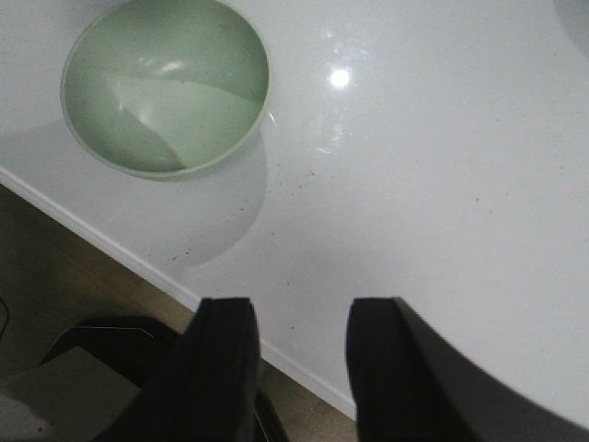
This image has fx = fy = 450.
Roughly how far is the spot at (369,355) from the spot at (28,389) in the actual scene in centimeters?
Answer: Approx. 75.7 cm.
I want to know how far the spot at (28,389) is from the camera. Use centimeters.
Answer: Approx. 68.3 cm.
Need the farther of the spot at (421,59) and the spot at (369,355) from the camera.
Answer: The spot at (421,59).
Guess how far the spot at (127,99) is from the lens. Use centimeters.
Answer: Approx. 32.9 cm.
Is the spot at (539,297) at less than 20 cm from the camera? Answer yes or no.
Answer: No.
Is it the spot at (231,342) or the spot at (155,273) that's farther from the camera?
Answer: The spot at (155,273).
